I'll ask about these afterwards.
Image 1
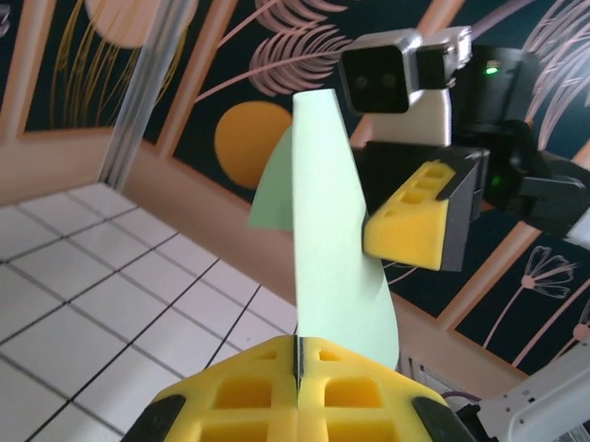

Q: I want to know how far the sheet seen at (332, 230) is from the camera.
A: 13.7cm
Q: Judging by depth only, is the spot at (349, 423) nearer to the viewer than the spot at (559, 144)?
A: Yes
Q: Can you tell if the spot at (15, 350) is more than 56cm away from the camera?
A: No
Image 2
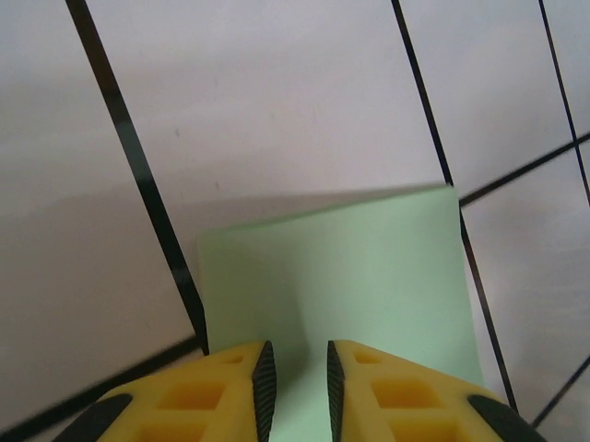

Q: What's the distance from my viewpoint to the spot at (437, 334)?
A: 12.5cm
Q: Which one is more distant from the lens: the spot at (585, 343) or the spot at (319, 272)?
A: The spot at (585, 343)
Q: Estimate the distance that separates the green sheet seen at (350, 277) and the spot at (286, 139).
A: 4.5cm
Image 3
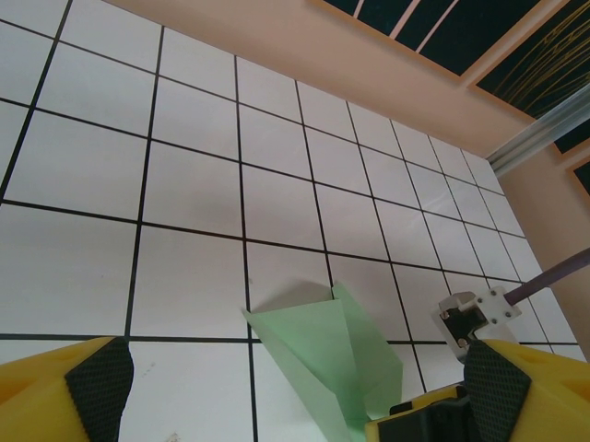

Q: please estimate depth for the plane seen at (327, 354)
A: 34.6cm
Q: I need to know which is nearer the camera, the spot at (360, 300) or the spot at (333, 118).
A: The spot at (360, 300)
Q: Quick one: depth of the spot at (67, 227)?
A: 28.5cm
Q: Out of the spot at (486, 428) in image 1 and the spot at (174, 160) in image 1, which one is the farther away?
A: The spot at (174, 160) in image 1
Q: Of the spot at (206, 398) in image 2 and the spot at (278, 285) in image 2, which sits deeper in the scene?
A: The spot at (278, 285) in image 2
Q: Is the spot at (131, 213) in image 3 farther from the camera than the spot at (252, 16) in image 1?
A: No
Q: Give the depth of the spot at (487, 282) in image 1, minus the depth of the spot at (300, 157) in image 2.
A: 61.3cm
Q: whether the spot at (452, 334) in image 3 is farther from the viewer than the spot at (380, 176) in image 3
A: No
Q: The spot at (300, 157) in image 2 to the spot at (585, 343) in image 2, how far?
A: 17.2cm
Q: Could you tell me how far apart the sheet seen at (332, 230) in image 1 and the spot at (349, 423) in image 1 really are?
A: 8.5cm
